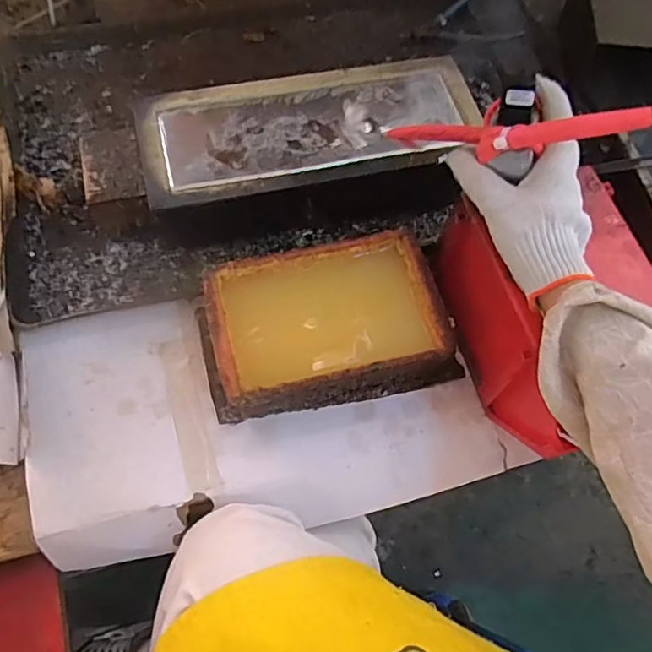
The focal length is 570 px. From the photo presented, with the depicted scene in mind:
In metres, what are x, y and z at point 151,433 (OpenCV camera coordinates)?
(-0.155, 0.096, 0.507)

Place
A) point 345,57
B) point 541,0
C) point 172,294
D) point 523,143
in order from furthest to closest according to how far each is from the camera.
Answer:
1. point 541,0
2. point 345,57
3. point 172,294
4. point 523,143

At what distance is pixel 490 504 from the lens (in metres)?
1.247

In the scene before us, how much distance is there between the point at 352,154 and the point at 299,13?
1.042 ft

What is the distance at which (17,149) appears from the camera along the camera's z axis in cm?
63.3

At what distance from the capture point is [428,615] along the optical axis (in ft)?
1.381

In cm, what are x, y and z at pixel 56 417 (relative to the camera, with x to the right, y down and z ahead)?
(-24.0, 8.1, 50.7)

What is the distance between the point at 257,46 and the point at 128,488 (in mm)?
553

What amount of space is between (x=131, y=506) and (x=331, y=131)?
392 millimetres

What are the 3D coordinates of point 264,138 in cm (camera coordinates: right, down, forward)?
(-6.0, -18.2, 55.5)

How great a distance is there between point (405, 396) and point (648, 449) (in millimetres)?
227

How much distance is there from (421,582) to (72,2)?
1.187m

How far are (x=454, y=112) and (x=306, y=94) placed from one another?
0.154m

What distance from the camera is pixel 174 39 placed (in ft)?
2.383

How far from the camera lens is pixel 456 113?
1.931ft

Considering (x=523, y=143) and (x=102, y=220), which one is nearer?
(x=523, y=143)

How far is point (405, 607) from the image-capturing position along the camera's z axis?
0.413 m

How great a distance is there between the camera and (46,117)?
2.153 ft

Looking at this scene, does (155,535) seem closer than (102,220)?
Yes

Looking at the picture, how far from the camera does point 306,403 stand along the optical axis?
517mm

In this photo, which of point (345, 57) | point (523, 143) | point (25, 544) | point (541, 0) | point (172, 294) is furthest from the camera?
point (541, 0)

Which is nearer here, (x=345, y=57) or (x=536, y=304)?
(x=536, y=304)

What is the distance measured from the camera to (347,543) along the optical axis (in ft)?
1.707
